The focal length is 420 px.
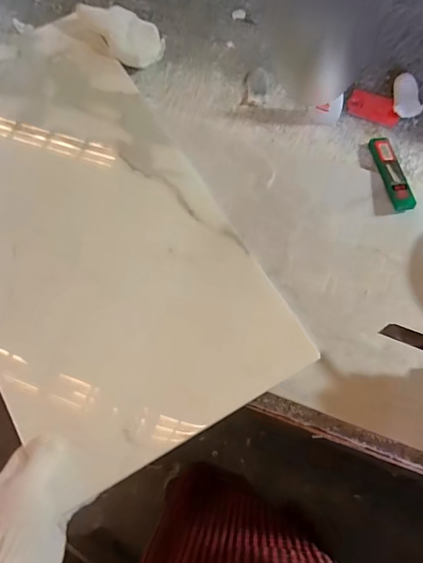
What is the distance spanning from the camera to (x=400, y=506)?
3.276 feet

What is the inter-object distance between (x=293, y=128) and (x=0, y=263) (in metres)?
0.40

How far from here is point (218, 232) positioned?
0.50 m

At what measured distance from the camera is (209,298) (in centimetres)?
46.9

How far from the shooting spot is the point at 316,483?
104.5 centimetres

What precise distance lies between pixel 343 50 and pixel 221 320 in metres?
0.45

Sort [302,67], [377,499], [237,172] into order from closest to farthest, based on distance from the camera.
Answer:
[237,172]
[302,67]
[377,499]

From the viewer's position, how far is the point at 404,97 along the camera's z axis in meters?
0.57

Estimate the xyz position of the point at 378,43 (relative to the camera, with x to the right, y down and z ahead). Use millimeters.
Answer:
(243, -336, 635)

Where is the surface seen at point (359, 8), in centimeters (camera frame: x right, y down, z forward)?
(22.3, -39.8, 66.7)

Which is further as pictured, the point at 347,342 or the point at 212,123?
the point at 212,123

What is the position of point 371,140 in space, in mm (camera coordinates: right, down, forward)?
(206, -176, 547)

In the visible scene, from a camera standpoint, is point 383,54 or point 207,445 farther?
point 207,445

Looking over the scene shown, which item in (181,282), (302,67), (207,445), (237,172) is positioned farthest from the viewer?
(207,445)

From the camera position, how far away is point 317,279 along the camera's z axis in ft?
1.54

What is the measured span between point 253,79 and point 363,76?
15.4 cm

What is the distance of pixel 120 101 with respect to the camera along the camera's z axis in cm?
60.1

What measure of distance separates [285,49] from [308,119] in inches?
5.17

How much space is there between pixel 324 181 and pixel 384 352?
229mm

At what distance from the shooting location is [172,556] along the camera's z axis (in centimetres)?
47.7

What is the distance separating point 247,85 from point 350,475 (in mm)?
965

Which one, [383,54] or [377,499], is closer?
[383,54]

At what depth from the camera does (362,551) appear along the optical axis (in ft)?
3.30
